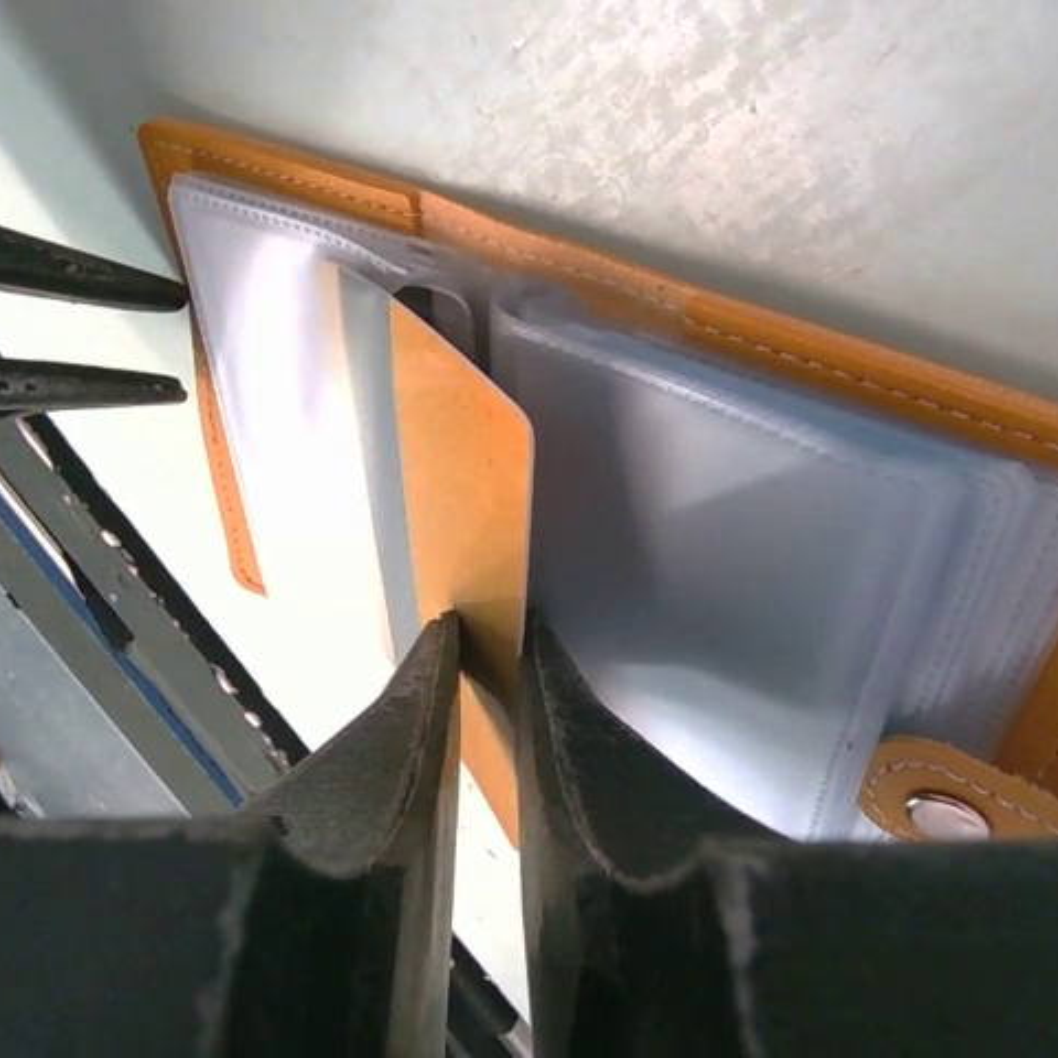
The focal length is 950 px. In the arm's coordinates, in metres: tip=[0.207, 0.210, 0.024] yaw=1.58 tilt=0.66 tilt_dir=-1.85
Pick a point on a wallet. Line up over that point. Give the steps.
Wallet: pixel (871, 567)
Where the gripper would land: (547, 579)
Gap right in the picture ~ 0.050 m
Gap up in the picture ~ 0.042 m
Picture right, in the arm's axes = (cos(yaw), sin(yaw)) = (cos(1.58), sin(1.58)) = (-0.009, 1.000)
Picture up, in the arm's axes = (-sin(yaw), cos(yaw)) = (-1.000, -0.009)
Move = gap right * picture right + gap up * picture up = 0.050 * (-0.009, 1.000) + 0.042 * (-1.000, -0.009) = (-0.042, 0.050) m
Target = tip + move = (0.207, 0.210) + (-0.042, 0.050) = (0.165, 0.260) m
Distance to move = sqrt((-0.042)**2 + 0.050**2) = 0.065 m
Already lined up (within 0.02 m)? 0.065 >= 0.02, so no
